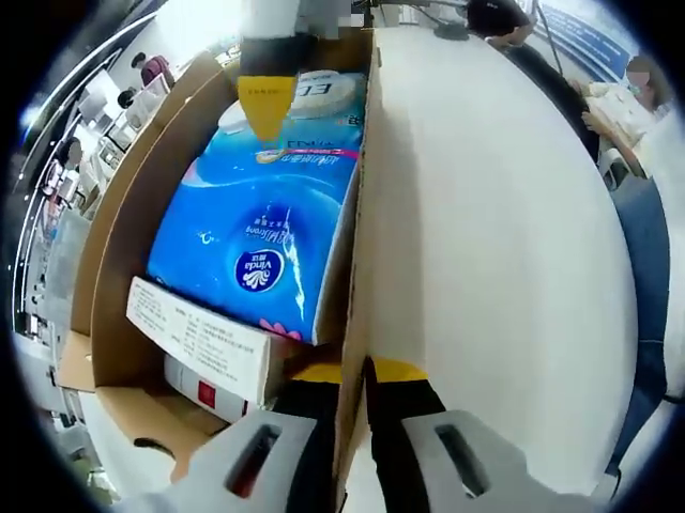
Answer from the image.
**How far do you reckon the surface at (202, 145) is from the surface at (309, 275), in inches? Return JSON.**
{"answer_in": 6.4}

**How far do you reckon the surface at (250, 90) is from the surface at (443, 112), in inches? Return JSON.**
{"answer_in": 7.6}

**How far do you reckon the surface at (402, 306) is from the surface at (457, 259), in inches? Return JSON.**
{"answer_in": 1.9}

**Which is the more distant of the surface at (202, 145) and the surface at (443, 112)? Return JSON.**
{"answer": "surface at (443, 112)"}

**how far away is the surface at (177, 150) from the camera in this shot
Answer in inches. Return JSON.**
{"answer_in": 4.7}

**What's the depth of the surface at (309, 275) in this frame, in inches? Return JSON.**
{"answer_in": 3.2}

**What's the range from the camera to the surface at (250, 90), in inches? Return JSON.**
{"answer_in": 2.9}

